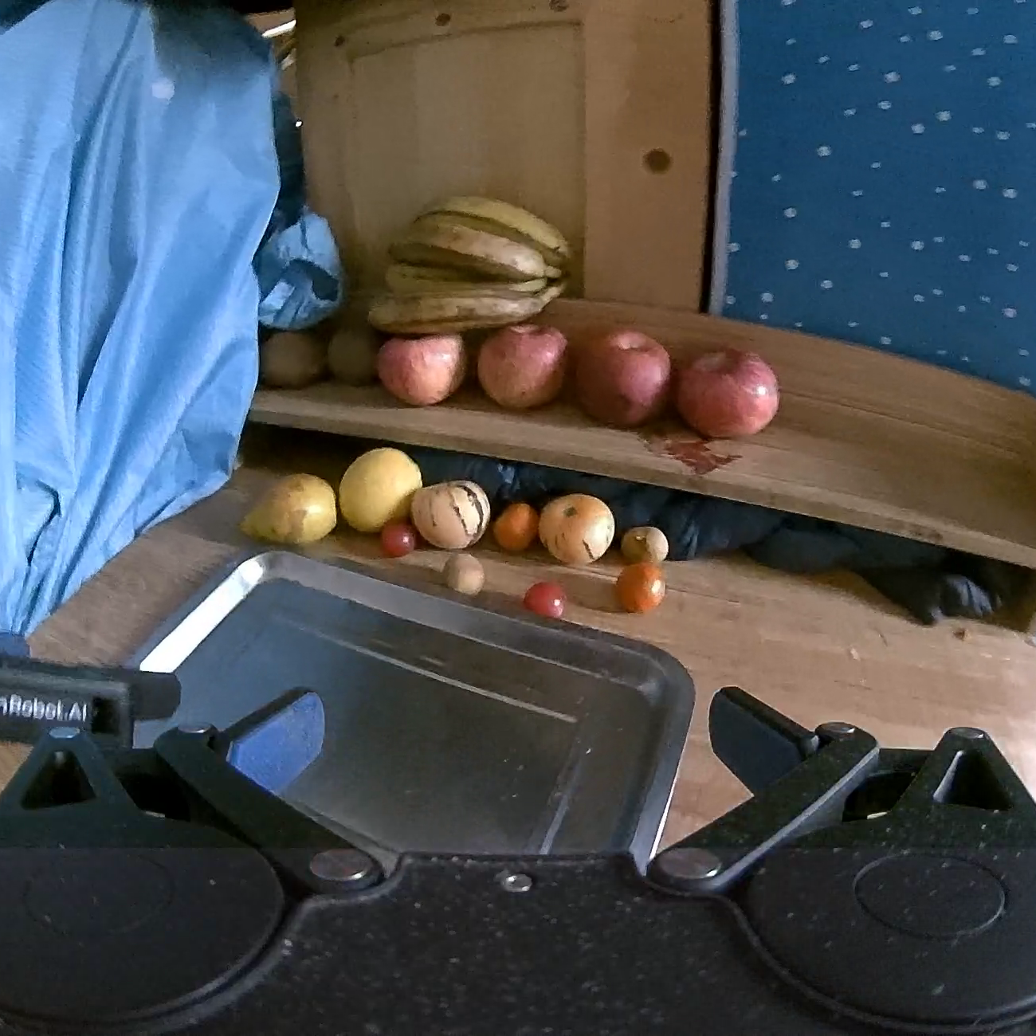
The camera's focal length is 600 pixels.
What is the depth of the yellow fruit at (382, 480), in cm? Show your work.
Physical size ~ 6.3 cm
Opposite edges: (356, 530), (399, 450)
Size in pixels = sqrt((399 - 356)**2 + (530 - 450)**2) = 91 px
Distance = focal length * physical size / size in pixels = 600 * 6.3 / 91 = 41.5 cm
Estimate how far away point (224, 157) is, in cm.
37.5
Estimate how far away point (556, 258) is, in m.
0.394
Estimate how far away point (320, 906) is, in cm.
4.8
